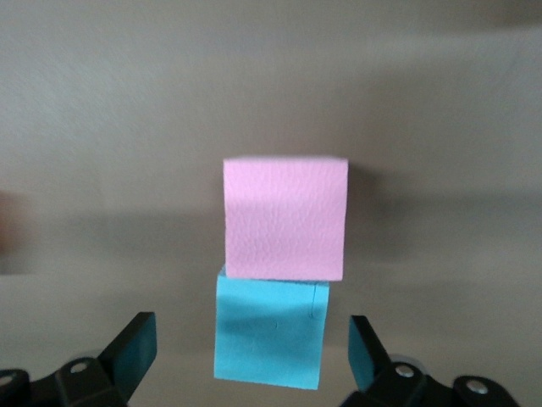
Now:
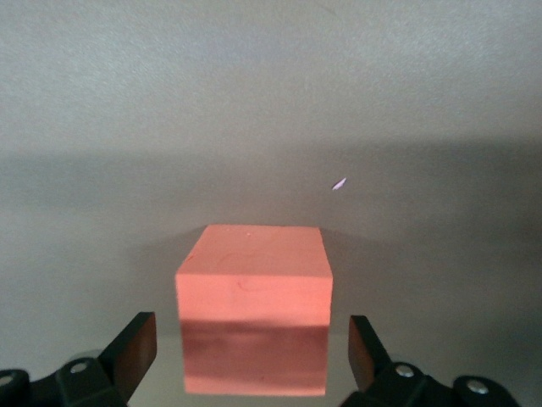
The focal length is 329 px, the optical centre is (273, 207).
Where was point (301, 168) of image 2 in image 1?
out of view
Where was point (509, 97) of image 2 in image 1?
[70, 71]
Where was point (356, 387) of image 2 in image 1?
on the gripper
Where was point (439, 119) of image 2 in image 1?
[25, 89]
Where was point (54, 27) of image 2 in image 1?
out of view
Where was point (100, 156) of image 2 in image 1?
out of view
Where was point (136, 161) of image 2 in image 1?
out of view
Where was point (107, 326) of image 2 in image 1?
out of view
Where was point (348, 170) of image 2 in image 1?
out of view
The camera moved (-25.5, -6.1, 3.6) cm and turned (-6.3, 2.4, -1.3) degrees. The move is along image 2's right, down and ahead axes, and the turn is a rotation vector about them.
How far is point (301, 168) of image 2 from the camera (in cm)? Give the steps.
In image 1: out of view, so can't triangulate
Estimated depth ≈ 17.3 cm
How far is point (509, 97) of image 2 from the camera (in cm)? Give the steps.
In image 1: (70, 71)
Lens distortion: small
Without the rotation = (70, 71) rotated by (6.3, -2.4, 1.3) degrees = (42, 17)
Disparity in x = 42 - 509 = -467 px
Pixels from centre = 42 - 273 = -231 px
Depth = (focal length * move right - pixels from centre * move ahead) / disparity = (329 * (-25.5) - (-231) * 3.6) / (-467) = (-8389.5 - (-831.6)) / (-467) = -7557.9 / (-467) = 16.2 cm
